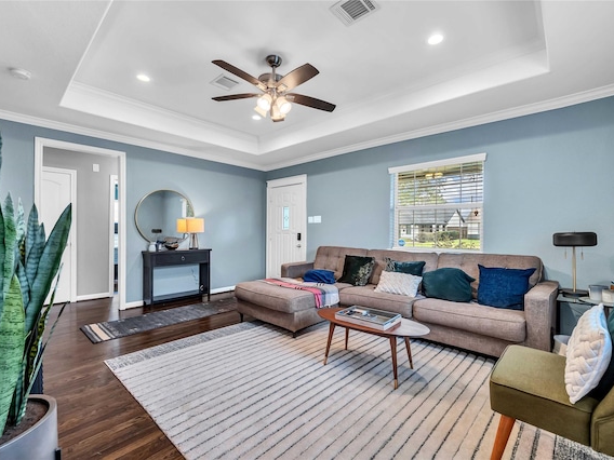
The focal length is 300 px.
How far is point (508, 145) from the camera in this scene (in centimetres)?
330

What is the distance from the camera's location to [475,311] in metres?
2.61

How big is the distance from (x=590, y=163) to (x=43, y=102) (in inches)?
221

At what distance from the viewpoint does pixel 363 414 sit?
186cm

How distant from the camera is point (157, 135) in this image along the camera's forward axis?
4.29 m

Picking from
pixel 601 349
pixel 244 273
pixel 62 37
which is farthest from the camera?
pixel 244 273

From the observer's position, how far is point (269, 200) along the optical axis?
242 inches

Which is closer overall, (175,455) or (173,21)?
(175,455)

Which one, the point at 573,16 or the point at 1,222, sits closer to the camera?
the point at 1,222

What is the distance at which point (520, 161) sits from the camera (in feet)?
10.6

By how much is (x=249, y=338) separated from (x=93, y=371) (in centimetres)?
131

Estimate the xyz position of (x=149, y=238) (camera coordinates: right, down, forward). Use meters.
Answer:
(-2.41, 0.12, 4.70)

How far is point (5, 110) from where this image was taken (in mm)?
3492

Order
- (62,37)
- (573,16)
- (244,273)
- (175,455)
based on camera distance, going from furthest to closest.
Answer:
(244,273), (62,37), (573,16), (175,455)

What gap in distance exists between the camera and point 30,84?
2.89 metres

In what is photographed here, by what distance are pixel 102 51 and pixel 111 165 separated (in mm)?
3008

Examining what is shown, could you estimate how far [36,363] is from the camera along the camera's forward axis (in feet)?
3.48

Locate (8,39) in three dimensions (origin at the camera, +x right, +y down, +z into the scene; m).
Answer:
(-2.15, -1.38, 2.23)

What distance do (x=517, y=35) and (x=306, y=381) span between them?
323cm

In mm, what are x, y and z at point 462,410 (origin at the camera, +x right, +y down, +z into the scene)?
(994, 1155, 1880)

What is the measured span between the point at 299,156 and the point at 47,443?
488 centimetres

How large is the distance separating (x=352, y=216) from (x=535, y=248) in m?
2.39

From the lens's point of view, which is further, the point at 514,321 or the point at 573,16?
the point at 514,321
